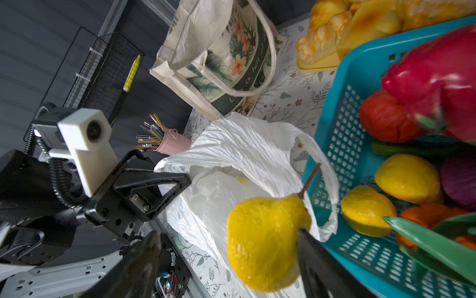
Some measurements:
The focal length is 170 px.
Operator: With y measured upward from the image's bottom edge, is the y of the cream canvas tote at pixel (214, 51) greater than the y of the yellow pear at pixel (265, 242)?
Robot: Yes
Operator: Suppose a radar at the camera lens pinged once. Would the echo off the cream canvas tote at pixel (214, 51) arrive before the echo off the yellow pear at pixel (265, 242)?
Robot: No
